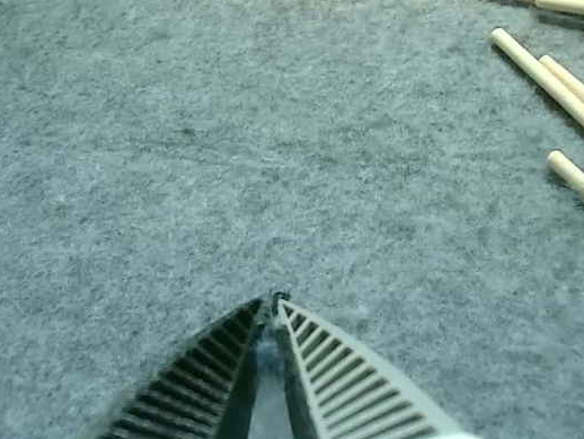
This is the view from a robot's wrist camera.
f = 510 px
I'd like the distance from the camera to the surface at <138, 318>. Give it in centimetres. The surface at <138, 318> sits about 19.0 cm away.
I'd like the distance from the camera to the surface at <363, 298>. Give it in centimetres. The surface at <363, 298> sits about 17.6 cm away.
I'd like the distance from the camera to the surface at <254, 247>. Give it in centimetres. The surface at <254, 247> sits about 19.4 cm away.
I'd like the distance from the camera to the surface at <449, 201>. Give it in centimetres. The surface at <449, 201> sits about 18.6 cm away.
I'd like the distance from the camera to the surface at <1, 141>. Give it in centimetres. The surface at <1, 141> sits about 24.8 cm away.
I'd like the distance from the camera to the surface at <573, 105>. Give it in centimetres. The surface at <573, 105> sits about 18.8 cm away.
